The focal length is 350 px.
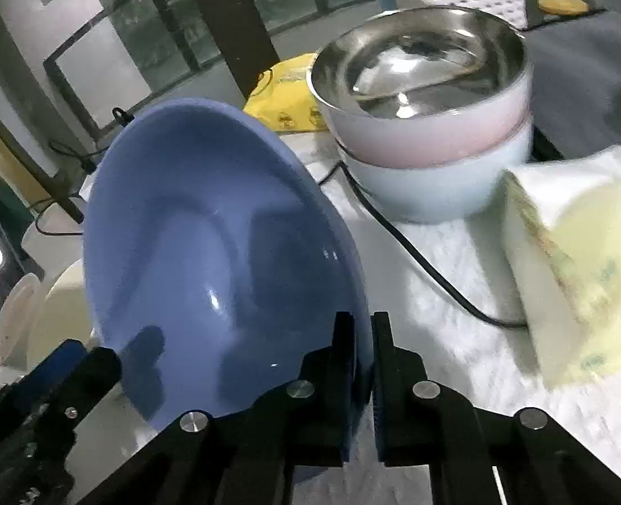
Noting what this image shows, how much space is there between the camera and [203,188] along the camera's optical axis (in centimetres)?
16.1

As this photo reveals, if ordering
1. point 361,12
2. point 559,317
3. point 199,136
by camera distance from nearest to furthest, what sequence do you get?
point 559,317
point 199,136
point 361,12

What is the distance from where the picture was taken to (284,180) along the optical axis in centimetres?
14.9

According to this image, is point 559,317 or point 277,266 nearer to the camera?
point 559,317

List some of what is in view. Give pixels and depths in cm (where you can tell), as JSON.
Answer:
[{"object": "light blue bowl", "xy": [436, 183], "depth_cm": 15.3}, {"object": "steel-lined pink bowl", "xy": [420, 86], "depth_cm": 17.1}, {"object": "blue bowl-plate", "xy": [218, 256], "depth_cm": 18.4}, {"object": "black cable", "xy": [427, 264]}, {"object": "tissue pack", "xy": [616, 256], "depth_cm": 9.0}]

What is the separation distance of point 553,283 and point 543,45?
0.670 feet

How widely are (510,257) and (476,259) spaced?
0.025 meters

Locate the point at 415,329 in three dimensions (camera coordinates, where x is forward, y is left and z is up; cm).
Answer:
(17.6, -5.5, -4.2)

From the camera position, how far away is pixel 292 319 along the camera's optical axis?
0.171 meters

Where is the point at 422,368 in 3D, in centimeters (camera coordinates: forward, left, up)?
(8.8, -3.0, -3.2)

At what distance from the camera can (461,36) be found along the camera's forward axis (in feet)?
0.503

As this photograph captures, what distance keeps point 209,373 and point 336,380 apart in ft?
0.394

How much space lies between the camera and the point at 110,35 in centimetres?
137.8

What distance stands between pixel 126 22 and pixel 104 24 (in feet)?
0.474

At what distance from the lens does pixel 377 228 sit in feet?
0.749

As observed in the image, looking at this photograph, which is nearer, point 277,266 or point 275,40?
point 277,266

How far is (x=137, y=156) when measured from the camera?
0.140 m

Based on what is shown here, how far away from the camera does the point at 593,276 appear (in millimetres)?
91
